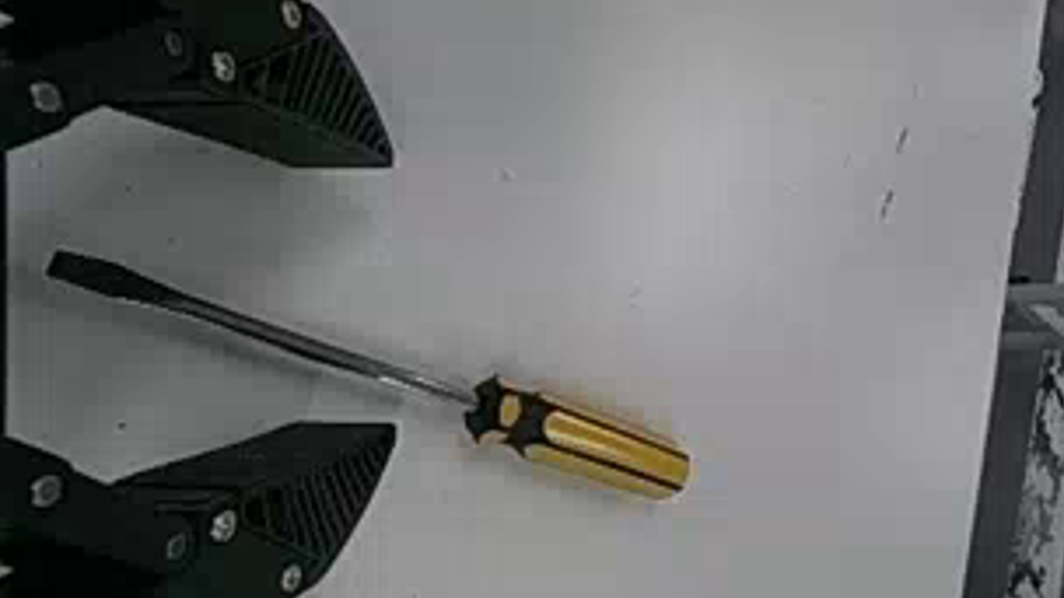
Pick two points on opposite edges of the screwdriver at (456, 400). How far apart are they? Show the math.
Actual size ≈ 17.8 cm
Opposite edges: (49, 264), (686, 477)
Size in the image = √((686 - 49)² + (477 - 264)²) = 672 px
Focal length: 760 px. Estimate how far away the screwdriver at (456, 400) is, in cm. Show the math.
Depth = focal length · actual size / size in the image = 760 · 17.8 / 672 = 20.1 cm
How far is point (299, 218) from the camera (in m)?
0.192
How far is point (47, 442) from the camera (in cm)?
15.7
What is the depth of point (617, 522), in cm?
25.8
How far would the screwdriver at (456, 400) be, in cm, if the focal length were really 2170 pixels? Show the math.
Depth = focal length · actual size / size in the image = 2170 · 17.8 / 672 = 57.5 cm
